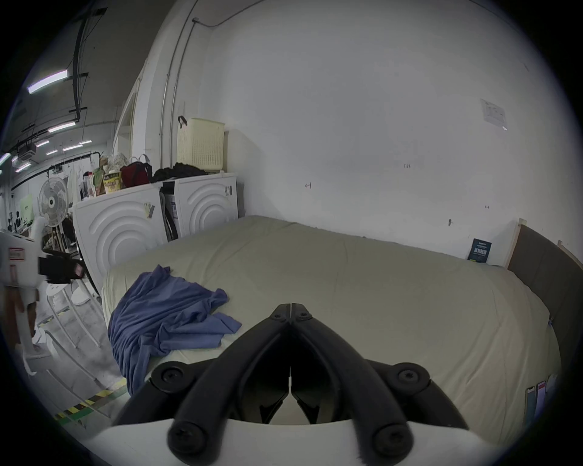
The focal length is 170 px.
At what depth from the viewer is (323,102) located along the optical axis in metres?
0.93

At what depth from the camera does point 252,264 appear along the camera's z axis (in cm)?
65.1

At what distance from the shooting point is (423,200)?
0.82m

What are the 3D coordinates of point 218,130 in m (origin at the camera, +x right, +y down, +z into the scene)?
(-0.649, -0.906, 1.266)

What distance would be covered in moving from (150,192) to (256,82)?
1231 millimetres

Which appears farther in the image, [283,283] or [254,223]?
[254,223]

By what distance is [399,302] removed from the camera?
444mm

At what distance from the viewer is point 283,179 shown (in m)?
1.26

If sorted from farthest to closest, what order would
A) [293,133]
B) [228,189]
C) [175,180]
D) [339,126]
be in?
1. [228,189]
2. [293,133]
3. [339,126]
4. [175,180]

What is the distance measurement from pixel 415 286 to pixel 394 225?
1.762 ft

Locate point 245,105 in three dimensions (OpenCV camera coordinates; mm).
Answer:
(-406, -1124, 1217)

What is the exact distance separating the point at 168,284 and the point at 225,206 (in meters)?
0.90

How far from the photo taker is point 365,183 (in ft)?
3.21

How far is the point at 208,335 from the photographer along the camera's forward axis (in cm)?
33.6

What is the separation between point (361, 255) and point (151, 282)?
2.821 feet

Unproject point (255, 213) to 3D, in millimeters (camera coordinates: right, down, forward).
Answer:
(-321, -173, 1496)

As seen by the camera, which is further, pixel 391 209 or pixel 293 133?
pixel 293 133

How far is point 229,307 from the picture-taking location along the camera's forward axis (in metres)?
0.43

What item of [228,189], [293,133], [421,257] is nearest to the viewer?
[421,257]

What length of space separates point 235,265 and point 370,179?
35.18 inches

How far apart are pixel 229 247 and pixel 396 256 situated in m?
0.81

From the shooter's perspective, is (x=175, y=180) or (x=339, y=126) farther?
(x=339, y=126)

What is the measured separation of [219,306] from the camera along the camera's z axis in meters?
0.43
